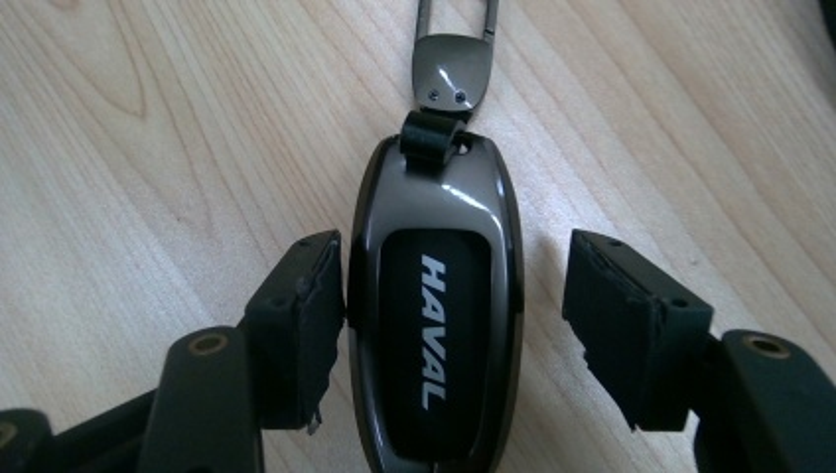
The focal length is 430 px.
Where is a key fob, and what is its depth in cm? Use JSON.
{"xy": [436, 241], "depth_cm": 8.2}
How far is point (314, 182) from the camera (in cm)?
11.8
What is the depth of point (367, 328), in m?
0.083
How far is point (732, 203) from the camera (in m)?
0.113
